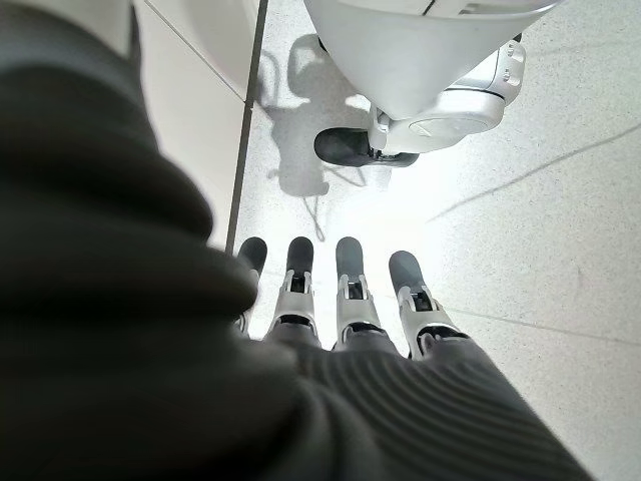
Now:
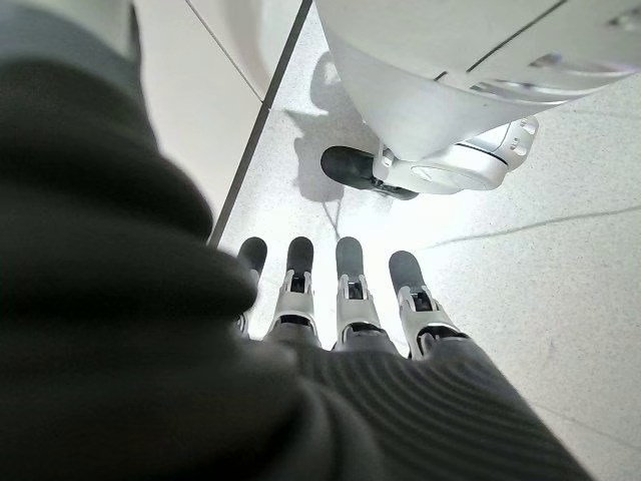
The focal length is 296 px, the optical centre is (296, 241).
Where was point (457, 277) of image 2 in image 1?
[473, 229]
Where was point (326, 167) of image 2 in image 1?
[321, 152]
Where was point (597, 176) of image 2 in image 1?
[587, 99]
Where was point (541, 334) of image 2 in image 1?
[567, 265]
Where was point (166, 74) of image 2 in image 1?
[154, 94]
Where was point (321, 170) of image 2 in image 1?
[315, 157]
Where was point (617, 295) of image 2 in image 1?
[632, 210]
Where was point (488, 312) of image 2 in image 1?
[511, 256]
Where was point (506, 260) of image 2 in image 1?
[517, 201]
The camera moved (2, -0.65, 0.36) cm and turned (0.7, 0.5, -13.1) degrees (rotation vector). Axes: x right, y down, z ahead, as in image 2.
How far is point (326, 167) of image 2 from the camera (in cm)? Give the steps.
Same point in image 1: (321, 152)
Lens distortion: small
Without the rotation = (321, 152) rotated by (-0.7, -0.5, 13.1) degrees = (337, 164)
Parallax in x = 337 − 326 = 11 px
Pixels from centre = 337 − 296 = 41 px
Depth = (focal length × move right − pixels from centre × move ahead) / parallax = (296 × 2 − 41 × 0.36) / 11 = (592 − 14.76) / 11 = 577.24 / 11 = 52.5 cm
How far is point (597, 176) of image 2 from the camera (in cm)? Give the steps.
Same point in image 1: (587, 99)
Lens distortion: small
Without the rotation = (587, 99) rotated by (-0.7, -0.5, 13.1) degrees = (605, 173)
Parallax in x = 605 − 597 = 8 px, too small to triangulate
Depth ≈ 46.8 cm
